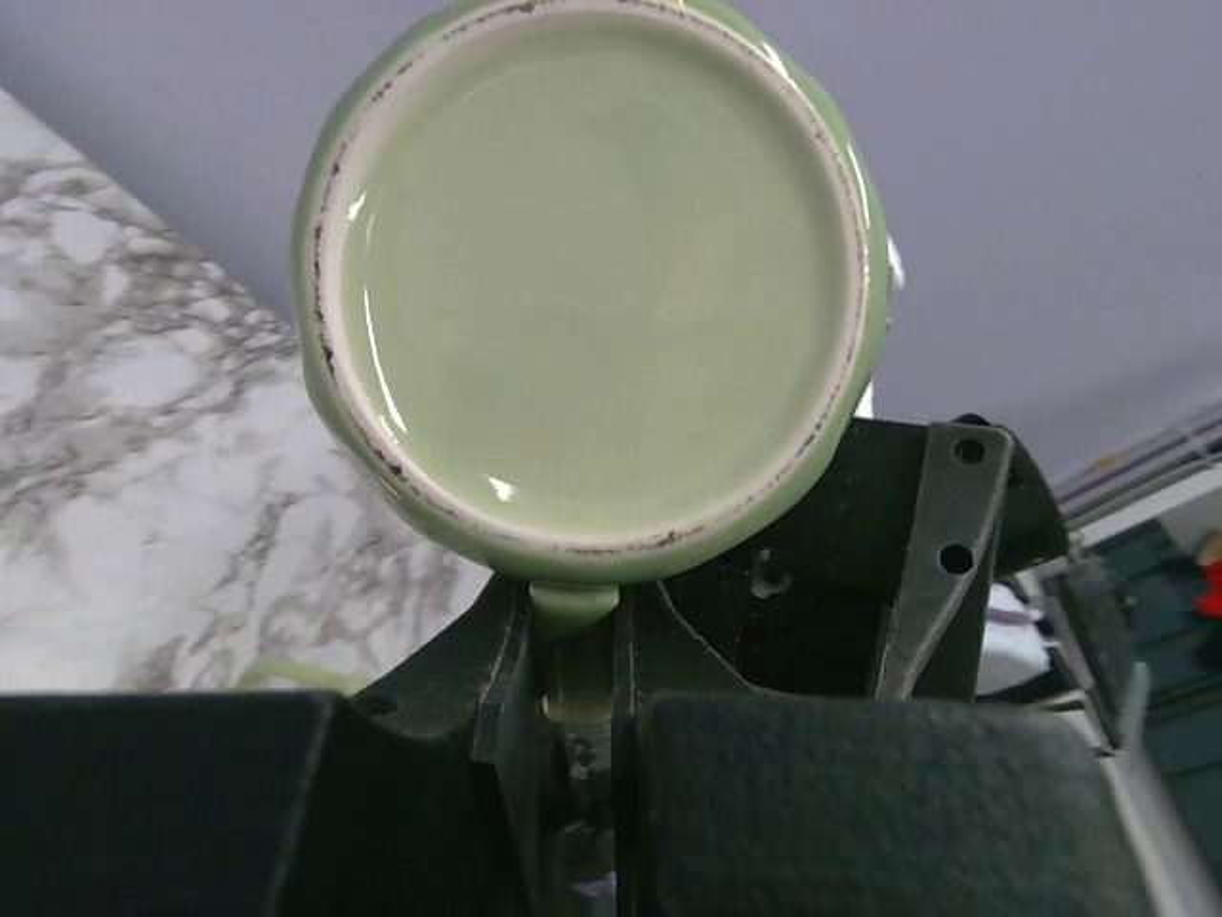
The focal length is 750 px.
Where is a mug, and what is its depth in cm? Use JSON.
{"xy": [592, 281], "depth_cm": 9.3}
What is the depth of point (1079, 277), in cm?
58.8
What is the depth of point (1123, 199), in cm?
54.9
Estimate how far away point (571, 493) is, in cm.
9.7
